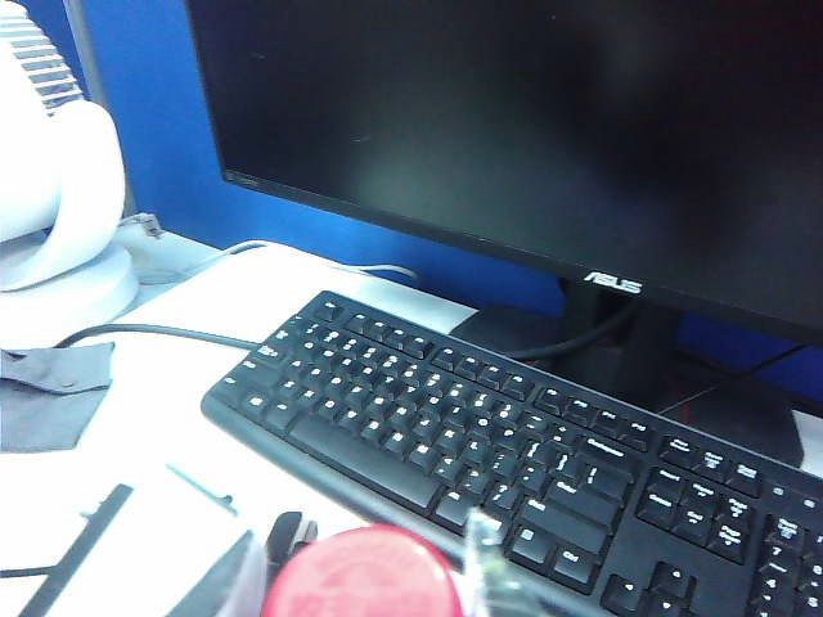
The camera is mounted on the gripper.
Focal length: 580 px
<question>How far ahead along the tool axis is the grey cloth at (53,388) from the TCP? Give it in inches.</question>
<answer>10.5</answer>
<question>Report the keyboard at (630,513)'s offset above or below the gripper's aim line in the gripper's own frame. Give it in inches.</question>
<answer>down: 7.7</answer>
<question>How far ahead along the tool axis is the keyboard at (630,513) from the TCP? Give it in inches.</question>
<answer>6.5</answer>
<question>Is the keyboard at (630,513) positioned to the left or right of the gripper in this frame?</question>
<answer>right</answer>
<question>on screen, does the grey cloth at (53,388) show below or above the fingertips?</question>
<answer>above</answer>
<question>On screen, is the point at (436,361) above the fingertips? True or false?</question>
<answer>true</answer>
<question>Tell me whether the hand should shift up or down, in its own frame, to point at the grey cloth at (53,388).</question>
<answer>down</answer>
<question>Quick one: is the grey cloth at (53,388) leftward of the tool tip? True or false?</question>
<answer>true</answer>
